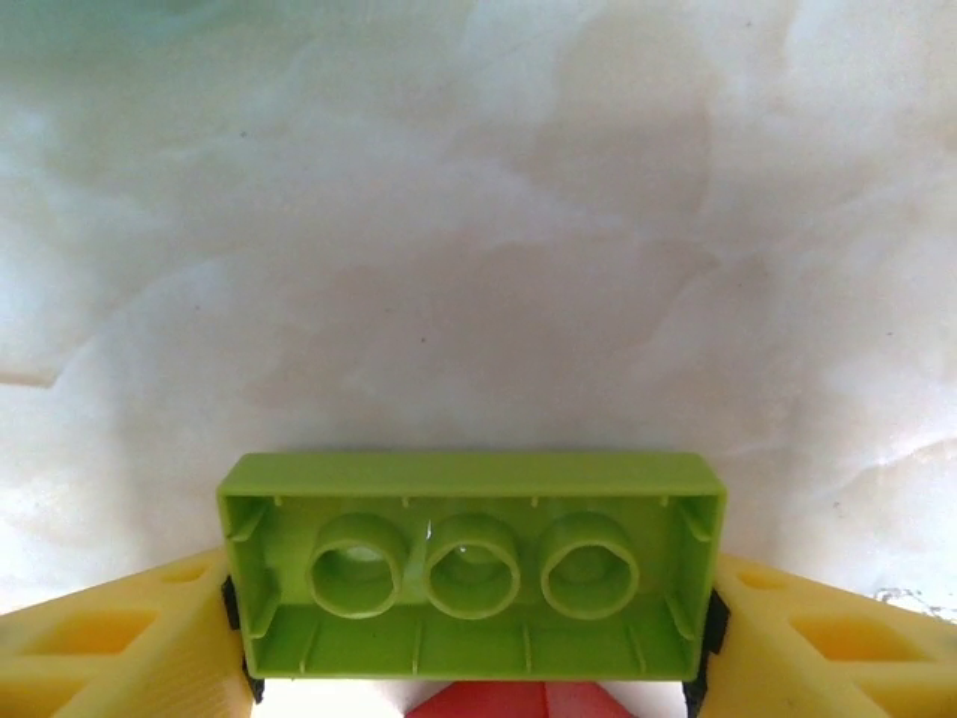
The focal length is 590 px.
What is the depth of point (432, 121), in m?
0.072
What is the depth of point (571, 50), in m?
0.069
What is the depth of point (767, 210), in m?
0.075
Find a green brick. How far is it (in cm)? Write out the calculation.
Position in the image: (391, 564)
Edges: (231, 566), (712, 566)
Span in pixels = 712 − 231 = 481 px
Actual span ≈ 6.4 cm
Distance = focal length × actual span / span in pixels = 590 × 6.4 / 481 = 7.9 cm
